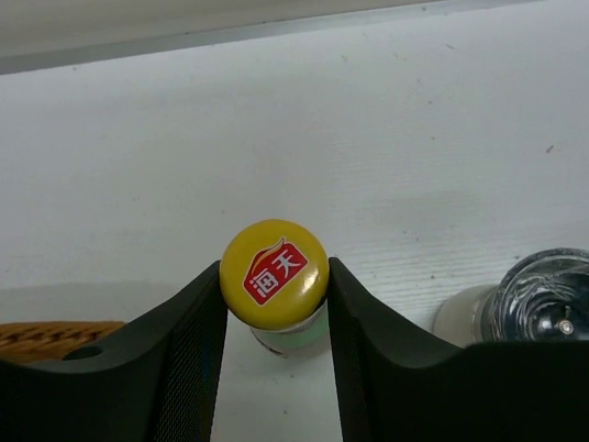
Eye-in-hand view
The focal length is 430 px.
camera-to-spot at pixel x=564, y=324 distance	17 cm.
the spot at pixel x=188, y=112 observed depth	37 cm.
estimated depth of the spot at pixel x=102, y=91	39 cm.
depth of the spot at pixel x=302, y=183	34 cm.
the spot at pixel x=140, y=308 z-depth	32 cm.
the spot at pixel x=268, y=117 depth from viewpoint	36 cm.
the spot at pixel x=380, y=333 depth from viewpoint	8 cm.
